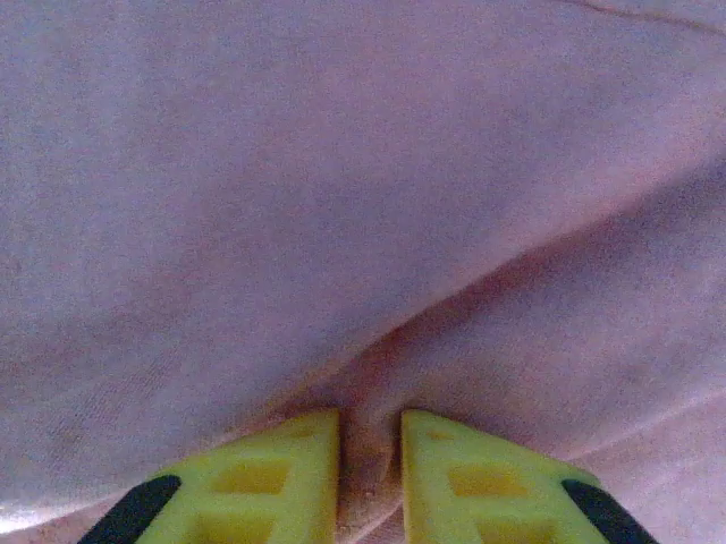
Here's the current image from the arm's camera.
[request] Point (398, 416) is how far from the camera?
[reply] Somewhere near 8.4 centimeters.
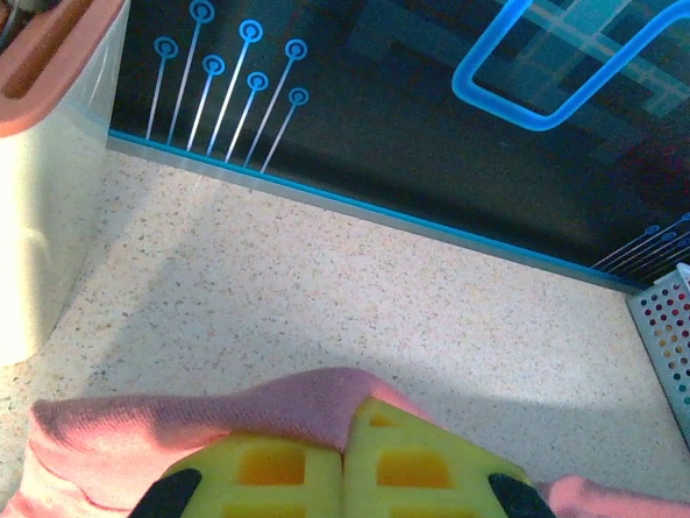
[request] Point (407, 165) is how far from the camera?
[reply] Somewhere near 46.5 centimeters.
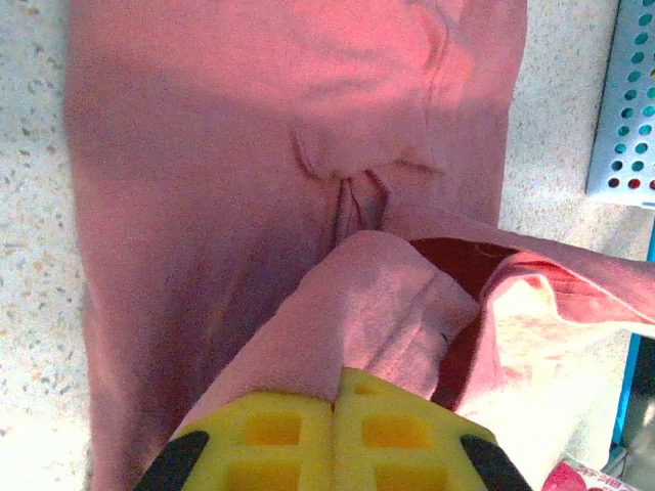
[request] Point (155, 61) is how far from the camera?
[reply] Somewhere near 14.5 centimeters.
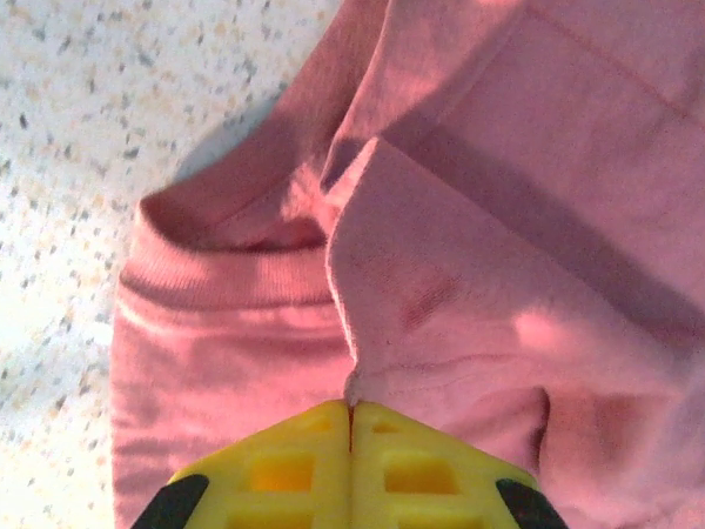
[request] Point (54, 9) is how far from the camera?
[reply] Somewhere near 11.6 centimeters.
